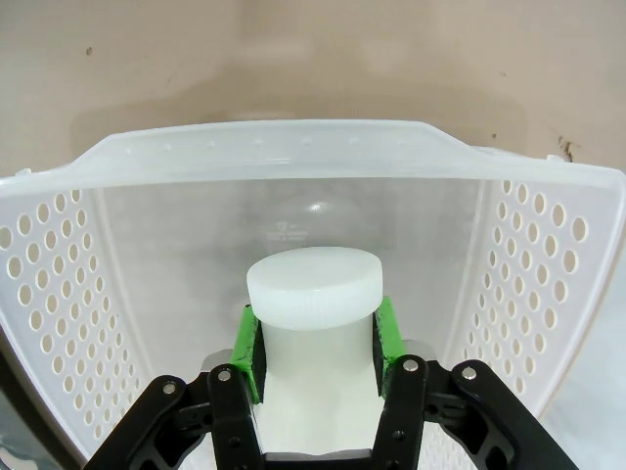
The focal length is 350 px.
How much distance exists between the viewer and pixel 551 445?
6.3cm

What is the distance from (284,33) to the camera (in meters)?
0.120

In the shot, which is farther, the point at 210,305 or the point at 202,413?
the point at 210,305

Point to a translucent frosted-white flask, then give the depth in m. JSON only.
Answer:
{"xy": [313, 279], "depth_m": 0.125}

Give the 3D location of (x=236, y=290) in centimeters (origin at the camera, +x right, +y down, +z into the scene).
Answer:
(-3.8, 2.3, 17.0)

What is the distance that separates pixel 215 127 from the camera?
0.066 m

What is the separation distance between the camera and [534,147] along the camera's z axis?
14.2cm

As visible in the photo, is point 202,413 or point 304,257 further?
point 304,257

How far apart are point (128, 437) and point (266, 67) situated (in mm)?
133

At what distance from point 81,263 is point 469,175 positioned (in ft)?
0.523

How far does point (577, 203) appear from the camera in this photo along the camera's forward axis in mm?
93

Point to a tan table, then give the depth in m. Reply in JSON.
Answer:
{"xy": [294, 59], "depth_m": 0.125}

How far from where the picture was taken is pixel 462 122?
0.138 m

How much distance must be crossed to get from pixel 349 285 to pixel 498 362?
89mm

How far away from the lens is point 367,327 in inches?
5.11

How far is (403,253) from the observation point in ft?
0.538

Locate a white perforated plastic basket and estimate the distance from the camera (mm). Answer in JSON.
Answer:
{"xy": [265, 132], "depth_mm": 66}

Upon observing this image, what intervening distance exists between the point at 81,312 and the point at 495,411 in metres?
0.168

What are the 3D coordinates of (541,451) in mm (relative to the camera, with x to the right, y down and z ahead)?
(55, 50, 62)

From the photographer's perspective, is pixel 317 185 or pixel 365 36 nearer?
pixel 365 36
